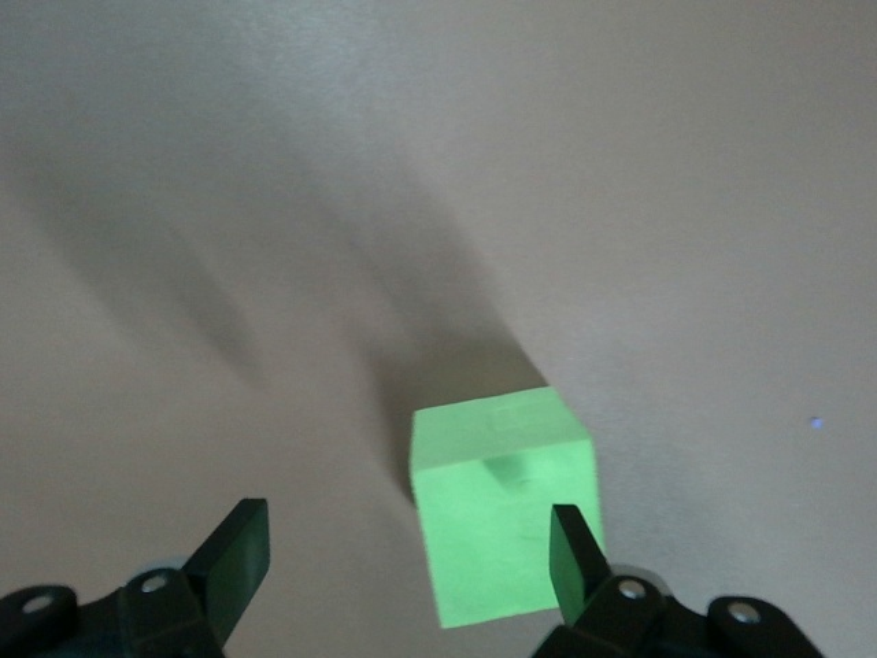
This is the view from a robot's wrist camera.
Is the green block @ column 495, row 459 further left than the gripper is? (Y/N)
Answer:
N
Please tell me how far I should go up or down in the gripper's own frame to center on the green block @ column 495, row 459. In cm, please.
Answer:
2.1 cm up
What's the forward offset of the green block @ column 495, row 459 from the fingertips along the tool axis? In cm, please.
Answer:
1.0 cm
